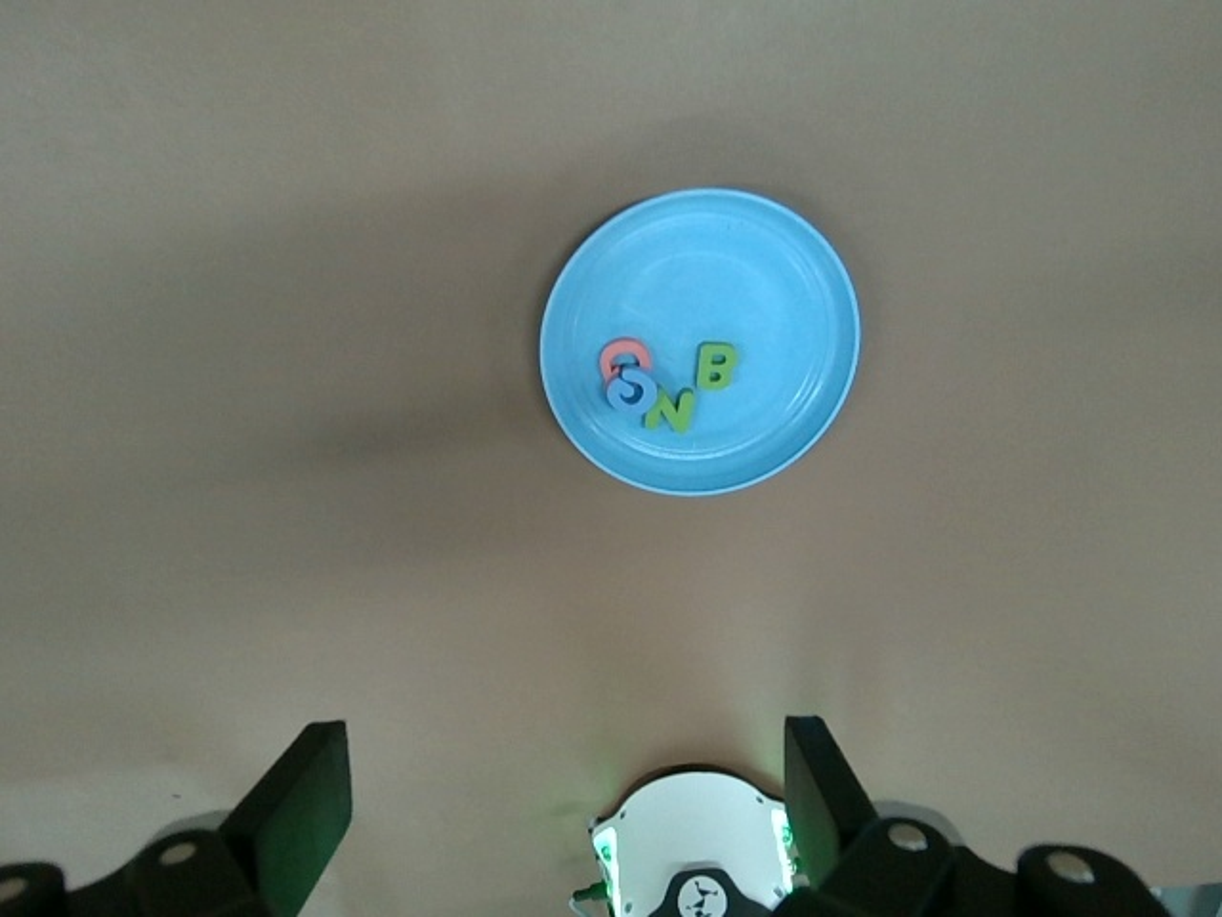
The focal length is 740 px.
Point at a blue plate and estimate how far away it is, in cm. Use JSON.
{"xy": [711, 268], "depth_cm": 45.3}
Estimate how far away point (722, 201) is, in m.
0.42
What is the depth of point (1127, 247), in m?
0.45
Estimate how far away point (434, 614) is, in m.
0.57
